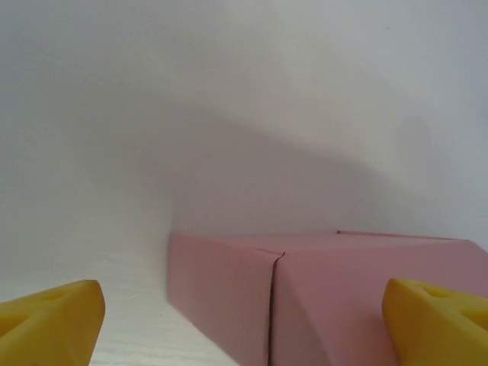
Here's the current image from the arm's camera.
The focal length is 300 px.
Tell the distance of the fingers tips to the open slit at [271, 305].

1.0 cm

